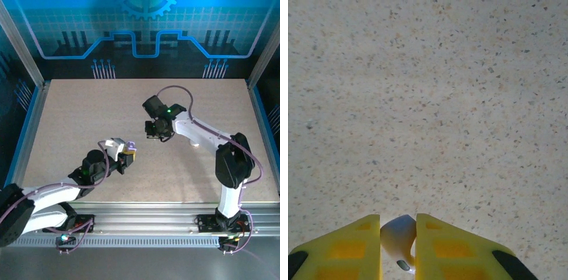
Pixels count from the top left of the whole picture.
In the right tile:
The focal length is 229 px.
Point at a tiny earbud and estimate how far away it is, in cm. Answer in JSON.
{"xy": [396, 229], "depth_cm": 9.0}
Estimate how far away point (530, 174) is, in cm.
18.2
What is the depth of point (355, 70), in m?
0.201
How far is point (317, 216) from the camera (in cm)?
22.9
